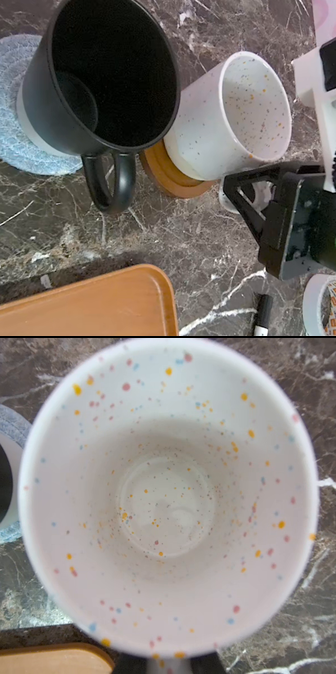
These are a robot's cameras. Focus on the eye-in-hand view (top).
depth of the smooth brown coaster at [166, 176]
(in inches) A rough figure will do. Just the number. 13
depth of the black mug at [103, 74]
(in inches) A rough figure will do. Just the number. 11
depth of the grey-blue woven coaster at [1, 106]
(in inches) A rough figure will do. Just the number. 10
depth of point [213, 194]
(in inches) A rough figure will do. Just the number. 15
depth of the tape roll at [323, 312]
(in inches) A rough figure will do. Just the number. 19
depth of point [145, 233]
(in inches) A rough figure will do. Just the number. 13
